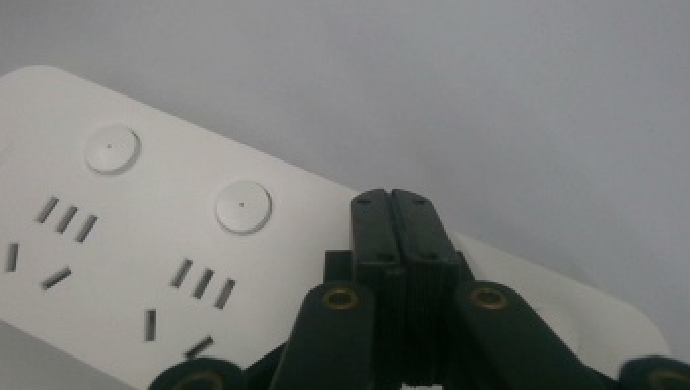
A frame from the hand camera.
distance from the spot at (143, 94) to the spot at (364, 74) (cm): 8
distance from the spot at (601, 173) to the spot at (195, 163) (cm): 14
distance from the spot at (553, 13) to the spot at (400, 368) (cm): 17
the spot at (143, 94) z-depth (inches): 7
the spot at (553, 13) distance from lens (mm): 182
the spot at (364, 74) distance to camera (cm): 17
